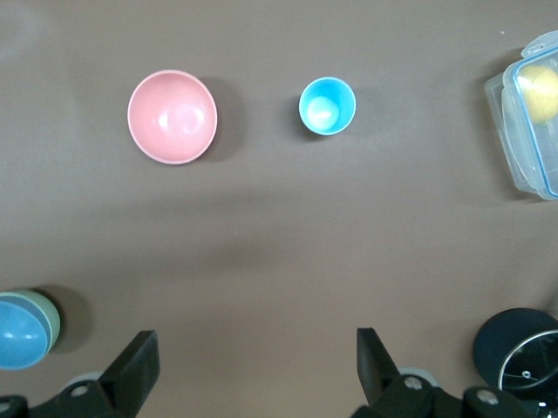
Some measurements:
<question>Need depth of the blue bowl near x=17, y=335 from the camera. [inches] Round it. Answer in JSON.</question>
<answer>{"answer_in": 23}</answer>
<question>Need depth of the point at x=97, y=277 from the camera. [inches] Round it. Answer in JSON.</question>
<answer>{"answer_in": 24}</answer>
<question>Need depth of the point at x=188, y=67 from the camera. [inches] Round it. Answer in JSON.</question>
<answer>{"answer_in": 21}</answer>
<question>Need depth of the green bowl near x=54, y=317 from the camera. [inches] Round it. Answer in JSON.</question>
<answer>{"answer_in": 23}</answer>
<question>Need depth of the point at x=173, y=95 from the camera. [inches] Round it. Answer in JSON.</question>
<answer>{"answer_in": 21}</answer>
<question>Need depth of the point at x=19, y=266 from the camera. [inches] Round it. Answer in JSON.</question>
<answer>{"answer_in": 24}</answer>
